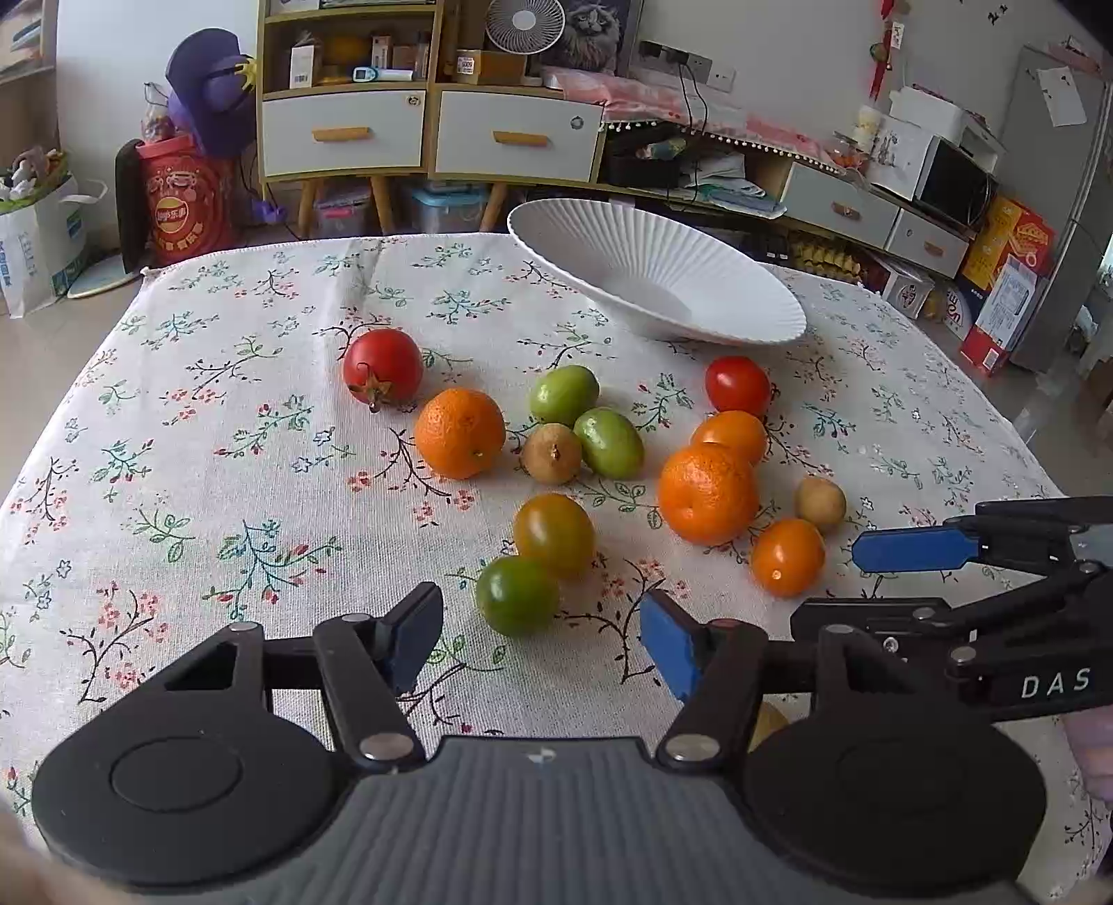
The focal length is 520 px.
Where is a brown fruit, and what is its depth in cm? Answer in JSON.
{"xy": [550, 454], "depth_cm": 20.6}
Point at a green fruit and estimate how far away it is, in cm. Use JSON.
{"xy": [612, 444], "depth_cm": 21.6}
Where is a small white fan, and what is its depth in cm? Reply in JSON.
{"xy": [531, 35], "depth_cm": 85.5}
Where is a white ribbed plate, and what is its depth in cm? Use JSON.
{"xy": [659, 274], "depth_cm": 36.5}
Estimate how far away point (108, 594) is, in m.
0.15
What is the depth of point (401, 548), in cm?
18.8
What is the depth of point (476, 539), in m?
0.20
